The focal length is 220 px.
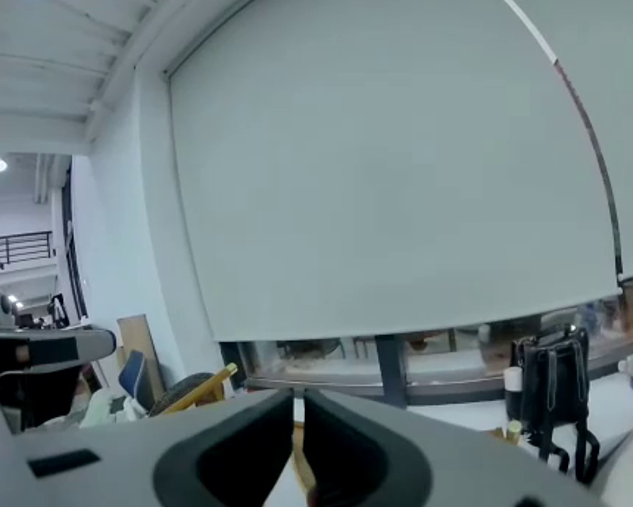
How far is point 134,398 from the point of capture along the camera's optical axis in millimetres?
702

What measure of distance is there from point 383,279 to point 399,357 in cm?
31.0

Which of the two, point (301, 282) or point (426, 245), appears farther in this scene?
point (301, 282)

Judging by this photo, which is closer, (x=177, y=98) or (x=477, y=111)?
(x=477, y=111)

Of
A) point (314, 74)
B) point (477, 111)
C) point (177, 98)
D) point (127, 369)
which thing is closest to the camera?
point (477, 111)

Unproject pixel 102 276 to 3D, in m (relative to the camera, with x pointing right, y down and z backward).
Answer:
(-1.848, 0.144, -1.439)

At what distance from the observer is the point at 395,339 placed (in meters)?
0.75

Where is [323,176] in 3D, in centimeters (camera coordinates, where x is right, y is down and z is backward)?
(2.5, -27.6, -78.7)

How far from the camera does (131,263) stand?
42.90 inches

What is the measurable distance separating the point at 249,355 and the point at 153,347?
607 mm

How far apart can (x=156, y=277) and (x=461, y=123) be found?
4.567ft

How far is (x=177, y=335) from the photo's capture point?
3.102ft

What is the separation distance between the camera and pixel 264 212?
35.44 inches

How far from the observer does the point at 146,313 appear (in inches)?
41.59

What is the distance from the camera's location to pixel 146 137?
103.1 cm

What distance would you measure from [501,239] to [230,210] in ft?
3.39

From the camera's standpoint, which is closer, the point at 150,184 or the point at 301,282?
the point at 301,282

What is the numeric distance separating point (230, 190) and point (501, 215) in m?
1.03

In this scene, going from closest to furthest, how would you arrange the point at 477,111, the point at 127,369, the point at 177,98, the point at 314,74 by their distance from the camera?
the point at 477,111 < the point at 314,74 < the point at 127,369 < the point at 177,98

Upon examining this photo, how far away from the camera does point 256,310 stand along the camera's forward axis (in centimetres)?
94.4

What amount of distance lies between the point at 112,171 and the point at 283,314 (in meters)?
1.60

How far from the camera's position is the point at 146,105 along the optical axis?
1.05 meters

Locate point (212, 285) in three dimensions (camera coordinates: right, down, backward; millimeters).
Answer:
(-532, 156, -1061)
